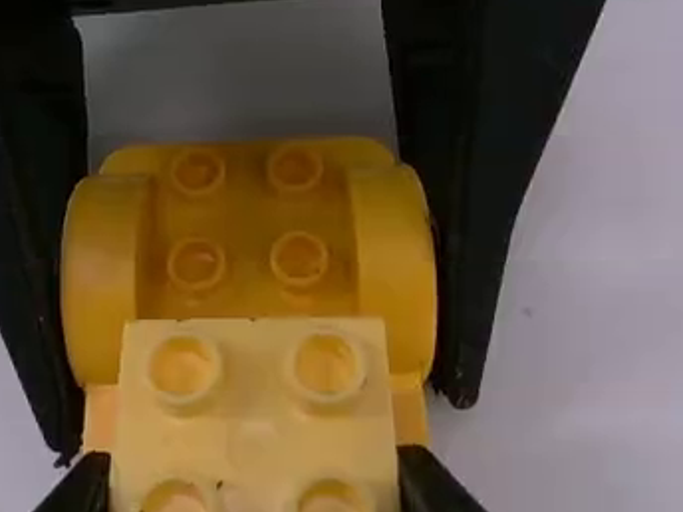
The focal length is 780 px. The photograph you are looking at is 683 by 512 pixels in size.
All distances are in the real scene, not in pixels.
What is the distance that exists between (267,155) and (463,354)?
44 millimetres

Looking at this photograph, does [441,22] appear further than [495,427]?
No

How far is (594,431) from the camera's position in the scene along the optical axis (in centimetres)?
13.7

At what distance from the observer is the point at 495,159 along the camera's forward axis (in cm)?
10.4

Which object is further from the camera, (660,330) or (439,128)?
(660,330)

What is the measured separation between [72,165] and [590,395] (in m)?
0.10

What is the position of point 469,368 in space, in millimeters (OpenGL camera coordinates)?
(20, -18, -130)

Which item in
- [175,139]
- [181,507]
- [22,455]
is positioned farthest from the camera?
[175,139]

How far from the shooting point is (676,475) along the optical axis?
136 millimetres

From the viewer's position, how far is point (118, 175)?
0.364 feet

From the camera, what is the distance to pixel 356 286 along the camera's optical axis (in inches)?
4.26

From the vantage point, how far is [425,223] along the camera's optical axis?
0.11 m

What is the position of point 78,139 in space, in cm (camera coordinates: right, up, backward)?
(-4.6, 2.0, -13.1)

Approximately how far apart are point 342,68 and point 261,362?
0.09 metres

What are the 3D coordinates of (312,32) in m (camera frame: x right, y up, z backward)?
(-0.006, 0.048, -0.165)

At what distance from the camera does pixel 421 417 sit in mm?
108

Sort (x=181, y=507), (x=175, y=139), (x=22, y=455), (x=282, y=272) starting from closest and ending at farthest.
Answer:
(x=181, y=507), (x=282, y=272), (x=22, y=455), (x=175, y=139)

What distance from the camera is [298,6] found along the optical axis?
168 millimetres

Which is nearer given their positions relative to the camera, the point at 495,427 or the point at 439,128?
the point at 439,128

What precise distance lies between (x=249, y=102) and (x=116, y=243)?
6.4 centimetres

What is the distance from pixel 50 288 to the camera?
0.11m

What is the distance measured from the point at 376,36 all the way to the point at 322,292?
0.08 m

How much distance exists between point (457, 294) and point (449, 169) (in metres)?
0.02
